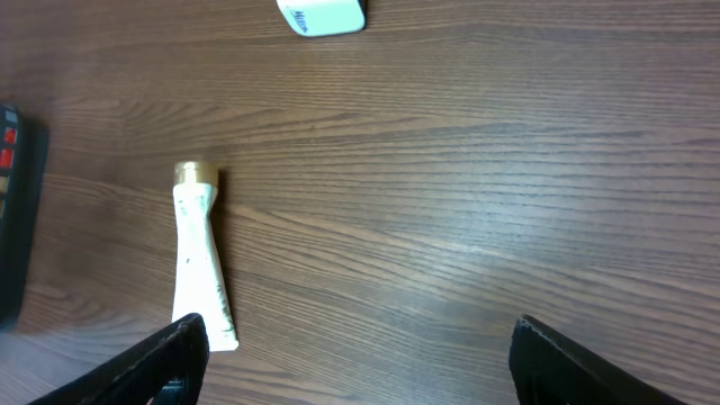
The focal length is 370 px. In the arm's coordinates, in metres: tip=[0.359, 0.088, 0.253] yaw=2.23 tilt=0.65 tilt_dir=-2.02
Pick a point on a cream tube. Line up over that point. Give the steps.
Cream tube: at (200, 297)
Going straight down, the gripper lands at: (447, 277)
Error right in the picture ≈ -0.258 m
Error up in the picture ≈ -0.028 m
Picture right, in the arm's axes = (cos(yaw), sin(yaw)) = (cos(2.23), sin(2.23)) = (-0.612, 0.790)
Picture up, in the arm's axes = (-sin(yaw), cos(yaw)) = (-0.790, -0.612)
Move = error right × picture right + error up × picture up = -0.258 × (-0.612, 0.790) + (-0.028) × (-0.790, -0.612) = (0.180, -0.187) m
New position = tip + move = (0.359, 0.088) + (0.180, -0.187) = (0.539, -0.099) m
Distance to move = √(0.180² + (-0.187)²) = 0.260 m
Lined up before the move (within 0.02 m)? 0.260 ≥ 0.02, so no
